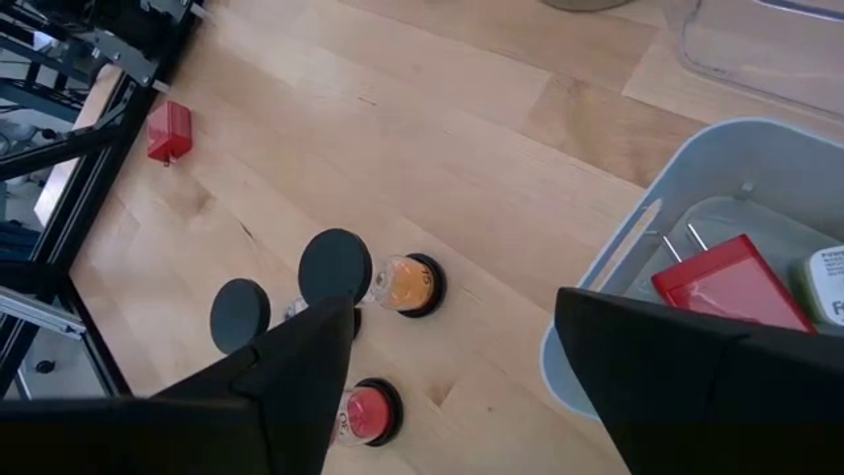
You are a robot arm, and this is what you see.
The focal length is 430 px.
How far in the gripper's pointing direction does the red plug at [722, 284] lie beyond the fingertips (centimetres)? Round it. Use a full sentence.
The axial distance from the jaws to the red plug at [722, 284] is 8 cm.
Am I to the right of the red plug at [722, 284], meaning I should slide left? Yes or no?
No
